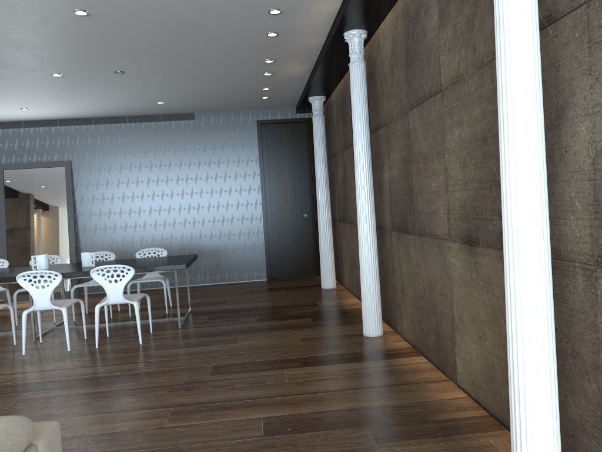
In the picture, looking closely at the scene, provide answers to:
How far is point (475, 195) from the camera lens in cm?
306

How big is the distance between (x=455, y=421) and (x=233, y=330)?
10.0 ft

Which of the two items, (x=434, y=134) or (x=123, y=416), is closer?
(x=123, y=416)

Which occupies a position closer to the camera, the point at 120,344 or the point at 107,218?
the point at 120,344

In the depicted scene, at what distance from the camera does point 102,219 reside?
8930 mm

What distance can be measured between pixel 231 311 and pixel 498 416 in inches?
166

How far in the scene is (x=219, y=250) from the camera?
360 inches

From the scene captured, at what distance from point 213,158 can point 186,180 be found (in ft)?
1.97

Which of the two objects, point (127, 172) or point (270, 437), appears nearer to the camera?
point (270, 437)

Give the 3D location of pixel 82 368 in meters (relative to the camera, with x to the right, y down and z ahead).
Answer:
(-1.92, 1.25, 4.57)

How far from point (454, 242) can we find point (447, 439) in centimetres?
124

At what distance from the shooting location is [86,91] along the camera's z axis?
6995 mm

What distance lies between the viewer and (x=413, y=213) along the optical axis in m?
4.28

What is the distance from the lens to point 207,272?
9125 millimetres

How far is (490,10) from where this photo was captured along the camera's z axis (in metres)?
2.73

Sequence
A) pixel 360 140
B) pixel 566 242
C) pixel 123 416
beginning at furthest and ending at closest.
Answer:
pixel 360 140, pixel 123 416, pixel 566 242

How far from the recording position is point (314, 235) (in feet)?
30.7

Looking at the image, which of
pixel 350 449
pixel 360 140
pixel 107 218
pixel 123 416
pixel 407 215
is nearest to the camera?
pixel 350 449

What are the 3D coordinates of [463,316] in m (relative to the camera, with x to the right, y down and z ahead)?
(1.05, 0.58, 3.37)

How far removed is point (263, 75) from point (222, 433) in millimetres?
4862

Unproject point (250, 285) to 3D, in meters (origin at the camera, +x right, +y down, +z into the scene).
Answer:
(-0.85, 1.00, 8.71)

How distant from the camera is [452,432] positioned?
289 centimetres

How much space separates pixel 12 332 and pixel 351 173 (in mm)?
4549
